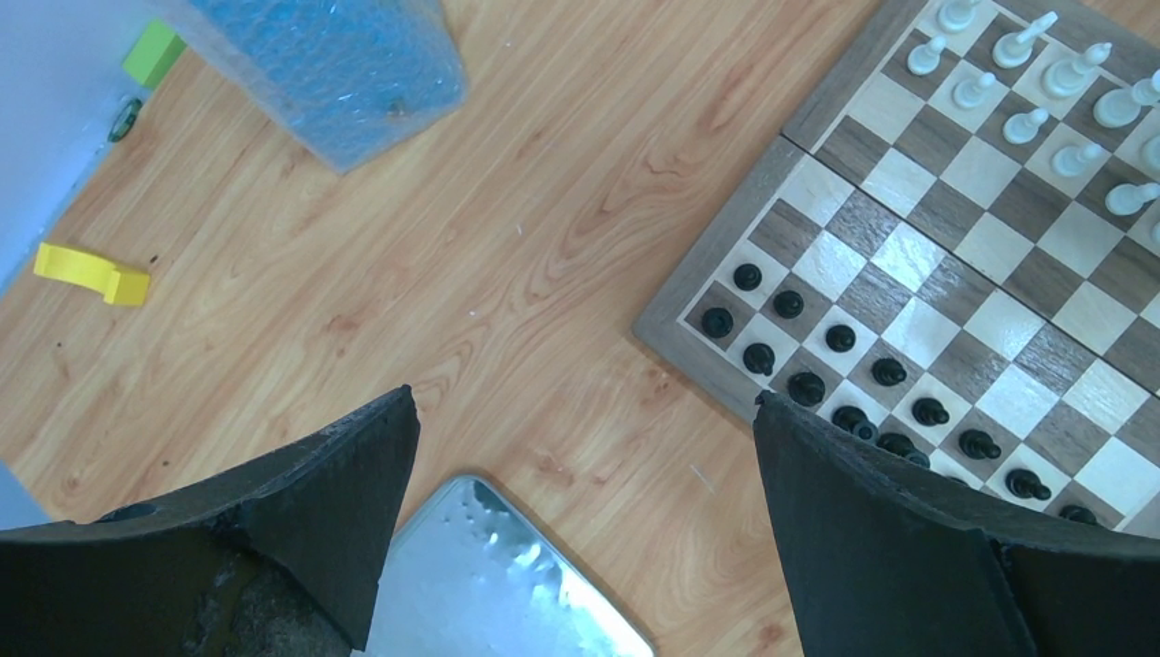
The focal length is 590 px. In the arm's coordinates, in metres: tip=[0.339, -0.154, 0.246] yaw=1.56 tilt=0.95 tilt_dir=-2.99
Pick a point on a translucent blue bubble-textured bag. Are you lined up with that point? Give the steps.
Translucent blue bubble-textured bag: pixel (348, 67)
Going straight down, the gripper lands at: (667, 377)
Offset right in the picture ≈ -0.166 m
Offset up in the picture ≈ 0.169 m
Picture right, in the arm's axes = (cos(yaw), sin(yaw)) = (cos(1.56), sin(1.56)) = (0.011, 1.000)
Picture up, in the arm's axes = (-sin(yaw), cos(yaw)) = (-1.000, 0.011)
Move = offset right * picture right + offset up * picture up = -0.166 * (0.011, 1.000) + 0.169 * (-1.000, 0.011) = (-0.171, -0.164) m
New position = tip + move = (0.339, -0.154) + (-0.171, -0.164) = (0.168, -0.318) m
Length of the move = sqrt((-0.171)^2 + (-0.164)^2) = 0.237 m
Lined up (within 0.02 m)? 0.237 >= 0.02, so no
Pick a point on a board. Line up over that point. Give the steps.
Board: pixel (948, 249)
Going straight down, the gripper lands at: (667, 377)
Offset right in the picture ≈ 0.156 m
Offset up in the picture ≈ 0.074 m
Picture right, in the arm's axes = (cos(yaw), sin(yaw)) = (cos(1.56), sin(1.56)) = (0.011, 1.000)
Picture up, in the arm's axes = (-sin(yaw), cos(yaw)) = (-1.000, 0.011)
Move = offset right * picture right + offset up * picture up = 0.156 * (0.011, 1.000) + 0.074 * (-1.000, 0.011) = (-0.072, 0.157) m
New position = tip + move = (0.339, -0.154) + (-0.072, 0.157) = (0.267, 0.003) m
Length of the move = sqrt((-0.072)^2 + 0.157^2) = 0.173 m
Lined up before moving (within 0.02 m)? 0.173 >= 0.02, so no
